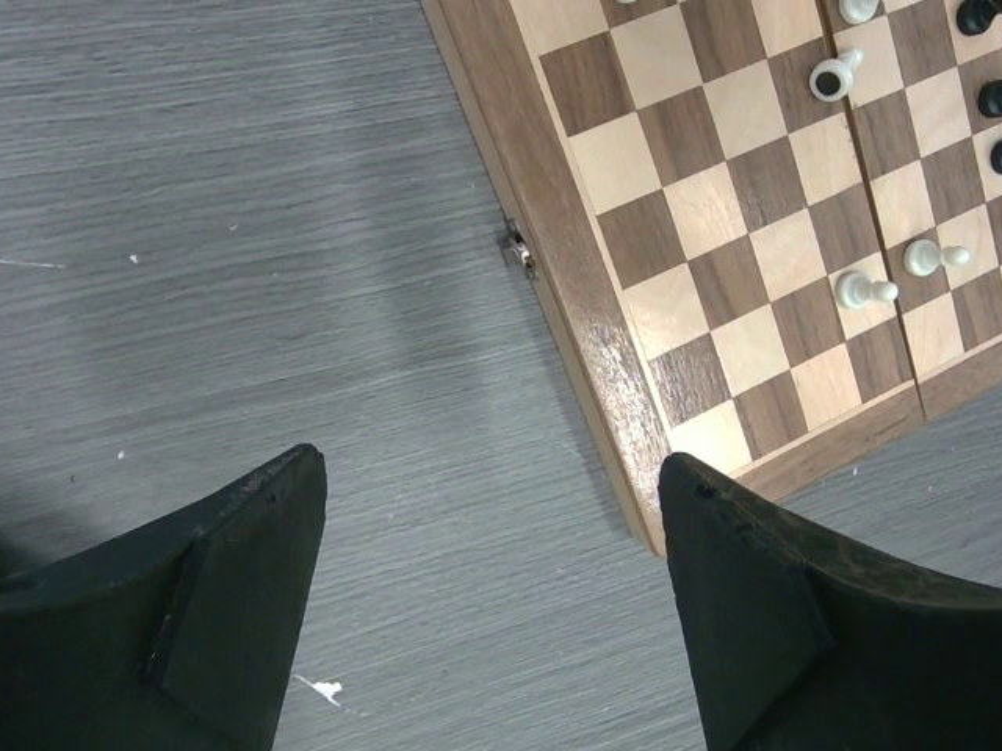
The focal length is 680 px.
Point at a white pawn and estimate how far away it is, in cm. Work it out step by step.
Location: (858, 290)
Edges: (836, 290), (897, 290)
Apparent size = 897 - 836 = 61 px
Actual size ≈ 2.4 cm
Distance = focal length × actual size / apparent size = 680 × 2.4 / 61 = 26.8 cm
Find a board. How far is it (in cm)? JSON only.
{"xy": [697, 191], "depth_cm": 26.7}
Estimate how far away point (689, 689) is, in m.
0.33
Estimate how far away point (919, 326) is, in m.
0.30
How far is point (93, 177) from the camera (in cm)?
23.7
